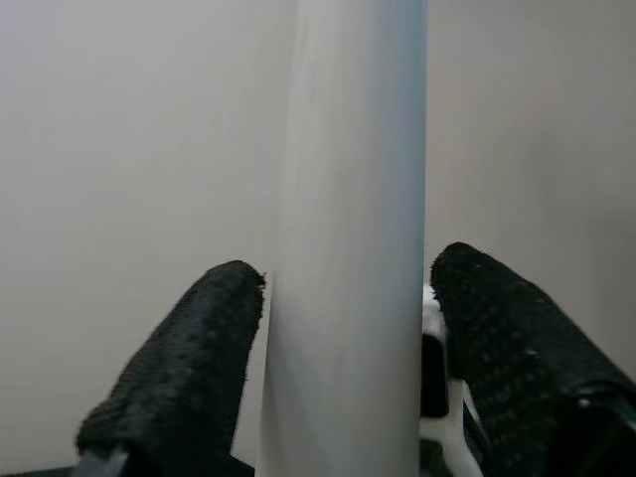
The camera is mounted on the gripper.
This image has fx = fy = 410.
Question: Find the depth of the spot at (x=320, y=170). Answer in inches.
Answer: 3.6 in

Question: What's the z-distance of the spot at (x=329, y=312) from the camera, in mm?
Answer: 86 mm

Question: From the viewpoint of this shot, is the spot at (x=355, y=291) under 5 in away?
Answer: Yep

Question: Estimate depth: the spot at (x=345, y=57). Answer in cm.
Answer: 9.2 cm

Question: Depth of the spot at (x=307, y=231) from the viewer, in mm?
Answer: 91 mm

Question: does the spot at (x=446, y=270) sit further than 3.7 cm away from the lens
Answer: Yep

